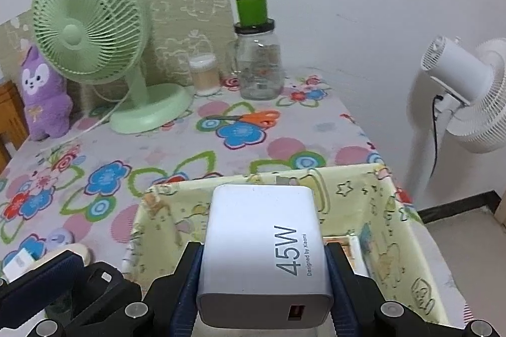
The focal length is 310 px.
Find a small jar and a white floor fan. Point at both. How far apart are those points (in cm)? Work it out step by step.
Small jar: pixel (203, 67), depth ≈ 56.6 cm
White floor fan: pixel (487, 99), depth ≈ 51.7 cm
Offset in the image plane ≈ 59.2 cm
Depth offset = 56.6 − 51.7 = 4.9 cm
Total distance = √(offset in the image plane² + depth offset²) = √(59.2² + 4.9²) = 59.4 cm
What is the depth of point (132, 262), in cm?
19.0
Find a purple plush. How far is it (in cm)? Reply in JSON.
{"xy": [47, 104], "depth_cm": 52.0}
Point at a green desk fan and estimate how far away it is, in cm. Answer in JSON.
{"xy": [89, 6], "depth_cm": 33.5}
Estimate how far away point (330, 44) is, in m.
0.644
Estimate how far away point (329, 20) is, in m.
0.609
